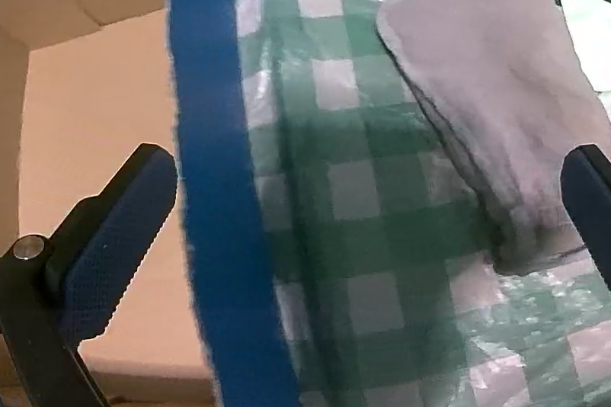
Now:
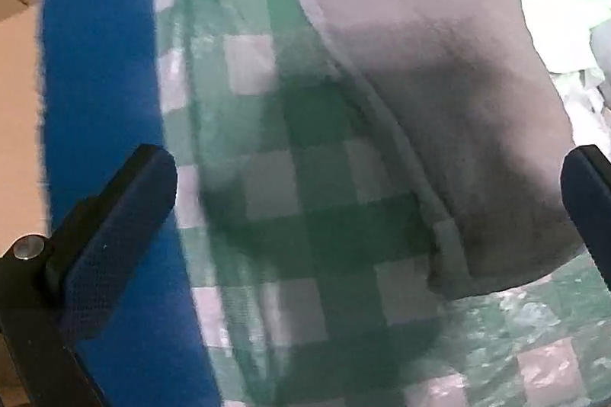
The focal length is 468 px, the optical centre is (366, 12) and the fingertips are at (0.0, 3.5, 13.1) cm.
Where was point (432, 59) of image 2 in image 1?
[498, 80]
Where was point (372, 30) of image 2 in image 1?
[444, 56]
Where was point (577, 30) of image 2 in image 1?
out of view
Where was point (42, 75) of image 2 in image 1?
[174, 82]
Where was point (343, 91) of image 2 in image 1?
[418, 109]
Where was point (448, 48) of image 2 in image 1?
[512, 70]
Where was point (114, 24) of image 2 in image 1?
[208, 46]
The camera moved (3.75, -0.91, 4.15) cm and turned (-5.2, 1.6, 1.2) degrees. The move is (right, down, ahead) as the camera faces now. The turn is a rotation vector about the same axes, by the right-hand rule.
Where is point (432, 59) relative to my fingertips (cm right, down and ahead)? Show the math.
In image 1: (498, 80)
Lens distortion: too large to triangulate
Depth ≈ 21.9 cm
Right of the camera = (x - centre x) · depth / focal length = (432 - 366) · 21.9 / 468 = 3.1 cm
Down from the camera = (y - centre y) · depth / focal length = (59 - 12) · 21.9 / 468 = 2.2 cm
From the fingertips = (right, down, depth) - fingertips = (3.1, 2.2, 21.9) - (0.0, 3.5, 13.1) = (3.1, -1.3, 8.8) cm
Between the fingers? no
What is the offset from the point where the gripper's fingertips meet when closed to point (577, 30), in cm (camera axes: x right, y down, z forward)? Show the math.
In image 1: out of view, so can't triangulate
Depth ≈ 23.4 cm
Right of the camera ≈ 11.3 cm
Down from the camera ≈ 1.0 cm
From the fingertips = (right, down, depth) - fingertips = (11.3, 1.0, 23.4) - (0.0, 3.5, 13.1) = (11.3, -2.5, 10.3) cm
Between the fingers? no
